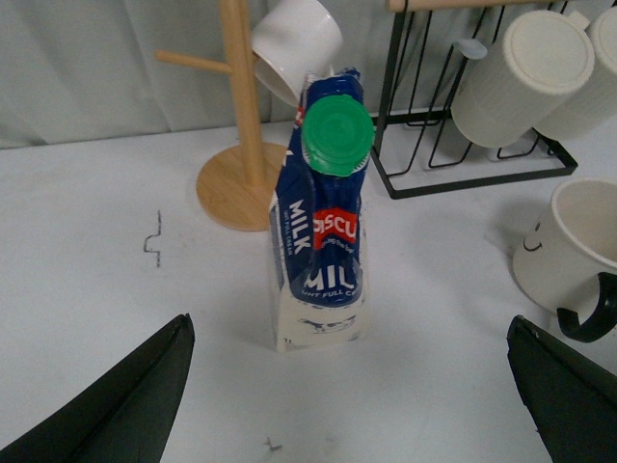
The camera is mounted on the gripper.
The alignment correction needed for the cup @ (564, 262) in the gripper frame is 19 centimetres right and 9 centimetres down.
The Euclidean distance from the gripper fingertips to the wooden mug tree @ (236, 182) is 33 centimetres.
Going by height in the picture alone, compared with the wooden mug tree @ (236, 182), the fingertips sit lower.
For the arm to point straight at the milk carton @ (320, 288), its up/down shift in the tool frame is 5 centimetres down.
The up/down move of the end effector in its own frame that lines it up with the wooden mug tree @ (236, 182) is 8 centimetres down.
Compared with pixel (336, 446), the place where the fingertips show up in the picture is higher.
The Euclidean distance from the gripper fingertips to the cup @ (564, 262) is 26 centimetres.
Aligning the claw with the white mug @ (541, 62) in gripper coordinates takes 17 centimetres right and 4 centimetres up.
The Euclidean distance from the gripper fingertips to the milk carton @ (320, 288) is 10 centimetres.
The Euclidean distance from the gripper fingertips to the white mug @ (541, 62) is 30 centimetres.
